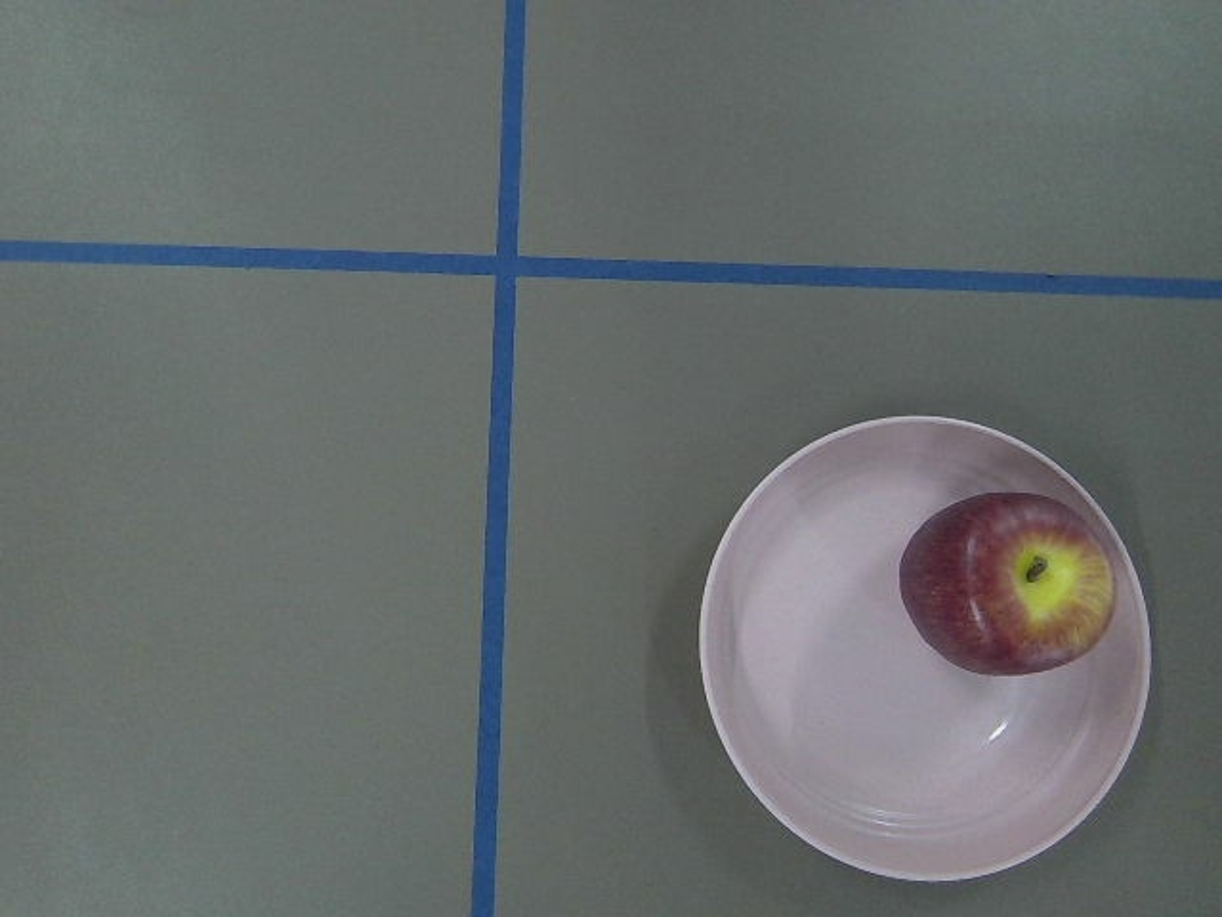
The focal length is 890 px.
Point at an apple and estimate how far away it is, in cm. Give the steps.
Pixel: (1007, 587)
Edges: (1007, 493), (1007, 673)
Apparent span = 673 − 493 = 180 px
Real span ≈ 7.2 cm
Depth = focal length × real span / apparent span = 890 × 7.2 / 180 = 35.6 cm
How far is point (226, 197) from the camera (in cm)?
43.0
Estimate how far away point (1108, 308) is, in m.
0.438
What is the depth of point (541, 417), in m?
0.423
